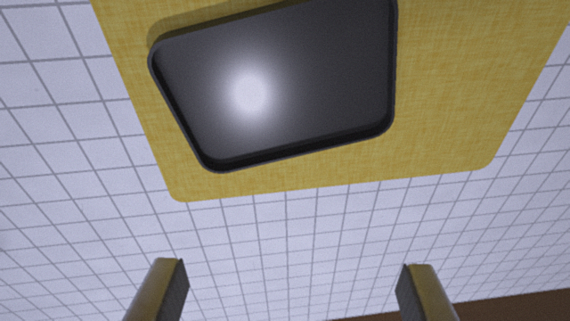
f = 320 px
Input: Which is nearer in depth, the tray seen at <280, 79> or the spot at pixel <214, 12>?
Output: spot at pixel <214, 12>
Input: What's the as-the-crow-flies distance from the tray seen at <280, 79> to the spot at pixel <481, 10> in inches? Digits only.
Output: 6.2
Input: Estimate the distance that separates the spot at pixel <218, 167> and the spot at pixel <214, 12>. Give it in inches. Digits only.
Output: 5.4
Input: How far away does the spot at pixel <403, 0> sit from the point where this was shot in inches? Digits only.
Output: 8.9
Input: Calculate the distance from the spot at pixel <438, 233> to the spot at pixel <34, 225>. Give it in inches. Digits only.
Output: 19.3
